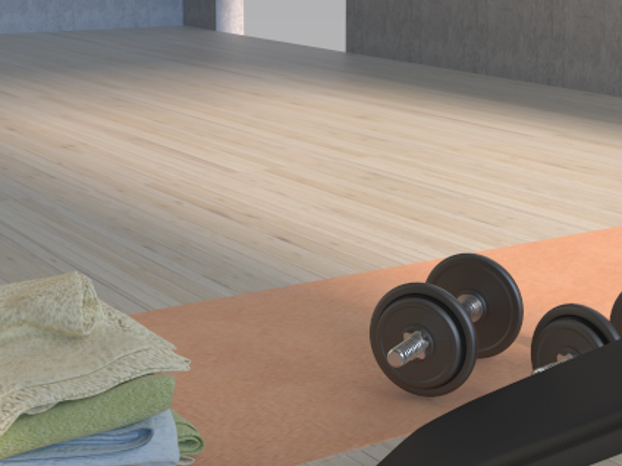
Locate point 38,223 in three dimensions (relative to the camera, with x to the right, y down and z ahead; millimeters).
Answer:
(-636, -24, 3083)

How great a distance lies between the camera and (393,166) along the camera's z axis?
3757 mm

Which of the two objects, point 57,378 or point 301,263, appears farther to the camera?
point 301,263

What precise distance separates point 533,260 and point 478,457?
1.55m

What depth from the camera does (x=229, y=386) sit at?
204cm

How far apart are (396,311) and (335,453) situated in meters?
0.26

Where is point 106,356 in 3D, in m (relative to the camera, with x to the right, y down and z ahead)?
(-0.26, 0.16, 1.69)

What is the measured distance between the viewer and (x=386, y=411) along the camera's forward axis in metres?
1.93

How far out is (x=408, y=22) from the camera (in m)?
6.28

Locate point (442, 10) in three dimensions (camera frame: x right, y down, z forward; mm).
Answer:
(618, -1045, 6047)

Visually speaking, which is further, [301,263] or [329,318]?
[301,263]

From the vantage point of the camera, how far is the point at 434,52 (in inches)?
242

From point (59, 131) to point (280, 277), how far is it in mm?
1930

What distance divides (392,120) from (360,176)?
3.25 ft

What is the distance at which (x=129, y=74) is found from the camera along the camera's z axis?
5.85m

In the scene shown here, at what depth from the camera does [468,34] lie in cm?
591

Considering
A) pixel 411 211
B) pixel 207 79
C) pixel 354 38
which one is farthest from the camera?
pixel 354 38

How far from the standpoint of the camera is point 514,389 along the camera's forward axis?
4.87ft

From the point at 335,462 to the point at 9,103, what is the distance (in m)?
3.50

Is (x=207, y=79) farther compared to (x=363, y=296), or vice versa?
(x=207, y=79)

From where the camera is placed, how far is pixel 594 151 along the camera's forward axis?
13.1ft

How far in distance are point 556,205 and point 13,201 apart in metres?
1.37

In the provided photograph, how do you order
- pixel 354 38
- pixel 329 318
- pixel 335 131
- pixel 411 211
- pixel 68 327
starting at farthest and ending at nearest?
pixel 354 38 > pixel 335 131 > pixel 411 211 > pixel 329 318 > pixel 68 327
